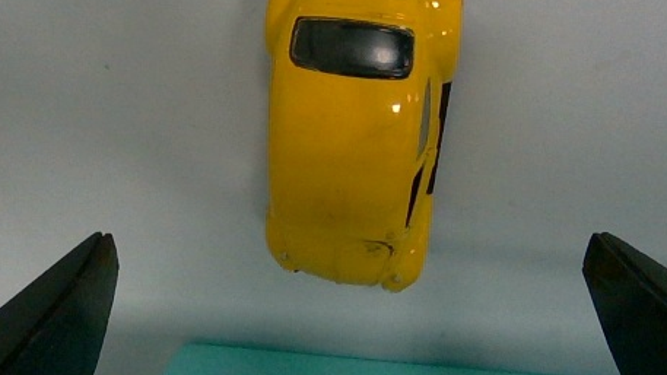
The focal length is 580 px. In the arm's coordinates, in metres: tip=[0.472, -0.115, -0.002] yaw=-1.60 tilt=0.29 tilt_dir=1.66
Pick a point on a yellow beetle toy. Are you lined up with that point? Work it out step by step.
Yellow beetle toy: pixel (355, 123)
Spot straight below the gripper: (367, 150)
Error right in the image ~ -0.004 m
Error up in the image ~ 0.006 m
Image right, in the arm's axes = (cos(yaw), sin(yaw)) = (cos(-1.60), sin(-1.60)) = (-0.029, -1.000)
Image up, in the arm's axes = (-sin(yaw), cos(yaw)) = (1.000, -0.029)
Move = error right * image right + error up * image up = -0.004 * (-0.029, -1.000) + 0.006 * (1.000, -0.029) = (0.006, 0.004) m
Goal = tip + move = (0.472, -0.115) + (0.006, 0.004) = (0.478, -0.111) m
Distance to move = sqrt(0.006**2 + 0.004**2) = 0.007 m
Lined up (within 0.02 m)? 0.007 < 0.02, so yes
